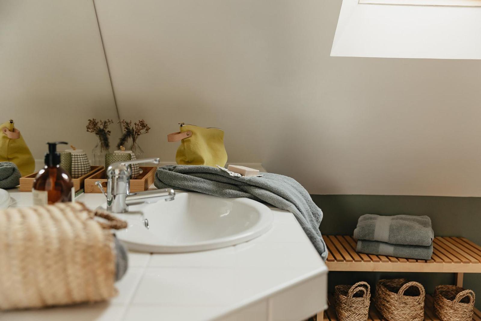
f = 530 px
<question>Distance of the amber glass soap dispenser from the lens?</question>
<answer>approx. 4.0 ft</answer>
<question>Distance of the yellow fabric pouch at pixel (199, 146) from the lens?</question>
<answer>approx. 6.0 ft</answer>
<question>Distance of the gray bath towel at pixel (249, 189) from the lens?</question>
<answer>approx. 5.1 ft</answer>
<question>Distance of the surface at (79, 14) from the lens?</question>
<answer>approx. 5.3 ft</answer>
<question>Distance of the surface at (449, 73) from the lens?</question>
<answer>approx. 6.2 ft</answer>
